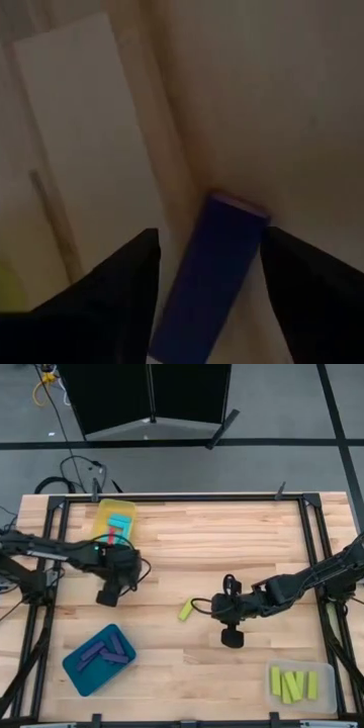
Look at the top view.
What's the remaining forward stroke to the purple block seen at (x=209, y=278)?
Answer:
0.9 cm
